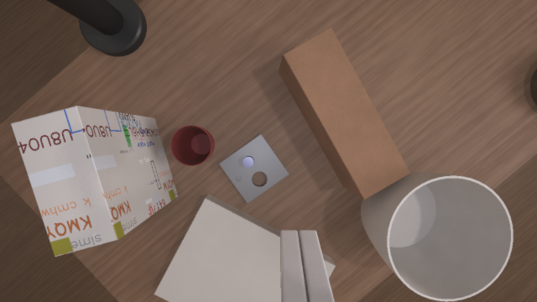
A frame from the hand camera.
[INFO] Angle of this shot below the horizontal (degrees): 86 deg
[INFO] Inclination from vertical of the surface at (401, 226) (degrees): 90 deg
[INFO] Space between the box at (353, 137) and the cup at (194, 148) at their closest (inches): 5 inches
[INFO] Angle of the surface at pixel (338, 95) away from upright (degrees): 90 deg
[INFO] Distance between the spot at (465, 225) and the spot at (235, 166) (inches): 13 inches
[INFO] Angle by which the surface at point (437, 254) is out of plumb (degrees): 8 deg
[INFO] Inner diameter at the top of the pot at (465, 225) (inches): 6 inches
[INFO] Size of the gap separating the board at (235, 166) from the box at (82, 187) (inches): 3 inches
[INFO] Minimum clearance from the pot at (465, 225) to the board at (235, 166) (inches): 5 inches
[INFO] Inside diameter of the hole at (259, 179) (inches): 1 inch
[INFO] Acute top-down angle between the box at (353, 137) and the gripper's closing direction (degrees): 60 deg
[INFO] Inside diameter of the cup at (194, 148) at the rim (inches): 2 inches
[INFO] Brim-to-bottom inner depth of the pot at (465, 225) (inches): 5 inches
